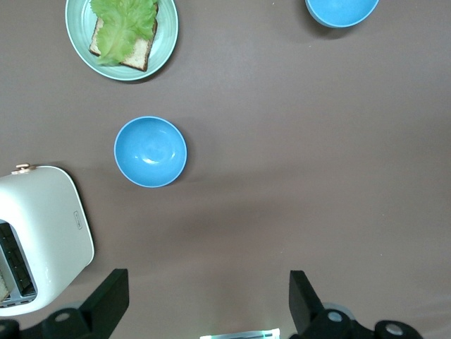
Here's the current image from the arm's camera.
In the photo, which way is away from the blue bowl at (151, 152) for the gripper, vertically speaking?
down
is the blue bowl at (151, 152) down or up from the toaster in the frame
up
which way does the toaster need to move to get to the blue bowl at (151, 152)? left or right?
right
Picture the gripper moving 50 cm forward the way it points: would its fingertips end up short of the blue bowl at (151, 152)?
no
